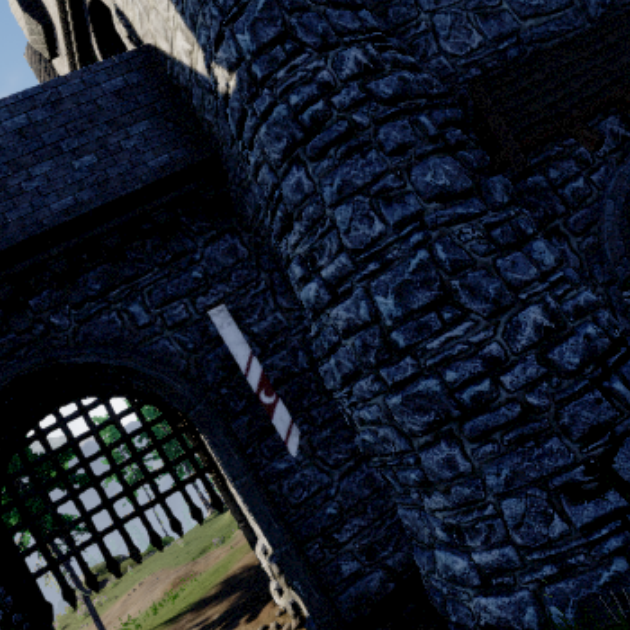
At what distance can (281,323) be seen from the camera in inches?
427

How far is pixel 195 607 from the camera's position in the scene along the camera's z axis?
16.8m

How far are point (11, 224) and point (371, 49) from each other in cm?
638

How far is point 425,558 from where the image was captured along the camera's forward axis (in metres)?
8.79

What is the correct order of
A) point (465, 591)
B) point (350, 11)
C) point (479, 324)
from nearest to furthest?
1. point (479, 324)
2. point (465, 591)
3. point (350, 11)

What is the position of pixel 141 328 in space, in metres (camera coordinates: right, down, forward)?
(-3.13, 0.25, 10.08)

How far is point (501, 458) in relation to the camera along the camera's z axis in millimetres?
7008

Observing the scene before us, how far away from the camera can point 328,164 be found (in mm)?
7733

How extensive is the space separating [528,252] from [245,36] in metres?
4.78

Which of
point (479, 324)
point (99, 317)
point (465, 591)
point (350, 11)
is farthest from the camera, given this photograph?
point (99, 317)

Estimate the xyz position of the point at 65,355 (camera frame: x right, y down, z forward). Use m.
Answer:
(-4.22, 0.69, 9.39)

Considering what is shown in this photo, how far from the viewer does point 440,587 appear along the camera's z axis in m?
8.40

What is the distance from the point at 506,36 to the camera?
9.60m

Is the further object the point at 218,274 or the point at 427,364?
the point at 218,274

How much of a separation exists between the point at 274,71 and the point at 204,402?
17.7 ft

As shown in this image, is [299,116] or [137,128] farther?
[137,128]

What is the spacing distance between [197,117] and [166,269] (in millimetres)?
2882

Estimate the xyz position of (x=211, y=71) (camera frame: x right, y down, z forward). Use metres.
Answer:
(-1.63, -3.77, 8.96)

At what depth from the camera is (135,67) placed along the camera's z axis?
10.7 meters

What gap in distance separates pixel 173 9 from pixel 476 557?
365 inches

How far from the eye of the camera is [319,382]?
425 inches

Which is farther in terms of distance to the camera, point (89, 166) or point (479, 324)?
point (89, 166)

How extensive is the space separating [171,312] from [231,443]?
2.60 meters
